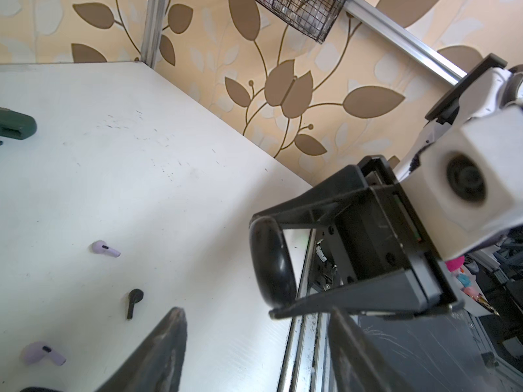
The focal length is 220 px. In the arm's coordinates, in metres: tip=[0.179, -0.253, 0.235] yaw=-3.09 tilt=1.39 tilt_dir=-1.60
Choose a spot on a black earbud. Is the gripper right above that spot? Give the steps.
Black earbud: at (133, 299)
Spot straight below the gripper: below the picture
Offset right in the picture: about -0.064 m
Offset up in the picture: about 0.097 m
Picture right, in the arm's axes = (cos(yaw), sin(yaw)) = (cos(-3.09), sin(-3.09)) = (-0.999, -0.052)
Picture up, in the arm's axes = (-sin(yaw), cos(yaw)) = (0.052, -0.999)
Move = offset right * picture right + offset up * picture up = -0.064 * (-0.999, -0.052) + 0.097 * (0.052, -0.999) = (0.069, -0.094) m
New position = tip + move = (0.179, -0.253) + (0.069, -0.094) = (0.248, -0.347) m
Length of the move = sqrt(0.069^2 + (-0.094)^2) = 0.117 m
Lined up (within 0.02 m)? 0.117 >= 0.02, so no
